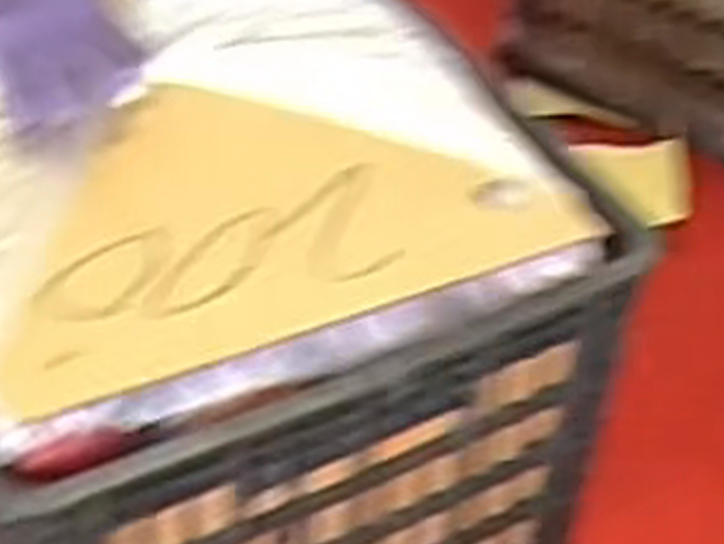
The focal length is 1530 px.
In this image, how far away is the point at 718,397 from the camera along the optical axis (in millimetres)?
1172

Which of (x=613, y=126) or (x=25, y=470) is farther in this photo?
(x=613, y=126)

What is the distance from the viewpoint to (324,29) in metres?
0.915

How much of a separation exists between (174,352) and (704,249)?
2.336 ft

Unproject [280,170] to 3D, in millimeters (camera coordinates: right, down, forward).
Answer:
(-43, -52, 808)

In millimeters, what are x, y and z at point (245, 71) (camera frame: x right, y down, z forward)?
(-65, -111, 866)

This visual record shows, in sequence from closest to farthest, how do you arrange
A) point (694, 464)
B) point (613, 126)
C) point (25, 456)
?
1. point (25, 456)
2. point (694, 464)
3. point (613, 126)

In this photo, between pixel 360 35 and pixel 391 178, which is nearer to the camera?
pixel 391 178

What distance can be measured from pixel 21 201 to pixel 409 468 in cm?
24.5

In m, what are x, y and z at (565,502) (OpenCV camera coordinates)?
(0.125, 0.142, 0.933)

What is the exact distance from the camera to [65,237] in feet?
2.533

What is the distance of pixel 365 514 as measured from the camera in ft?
2.676

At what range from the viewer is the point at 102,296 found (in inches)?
29.12

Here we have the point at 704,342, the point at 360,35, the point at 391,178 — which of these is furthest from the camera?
the point at 704,342

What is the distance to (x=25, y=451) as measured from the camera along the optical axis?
676mm

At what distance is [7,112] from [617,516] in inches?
19.77

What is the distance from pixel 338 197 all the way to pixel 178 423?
0.524 ft

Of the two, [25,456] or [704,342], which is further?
[704,342]

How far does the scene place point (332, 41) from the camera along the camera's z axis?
2.982ft

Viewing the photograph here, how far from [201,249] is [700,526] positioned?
1.521ft

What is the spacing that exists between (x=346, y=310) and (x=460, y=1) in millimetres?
826

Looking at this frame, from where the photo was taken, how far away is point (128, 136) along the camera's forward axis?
0.826 metres

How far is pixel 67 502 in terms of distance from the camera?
0.672 metres
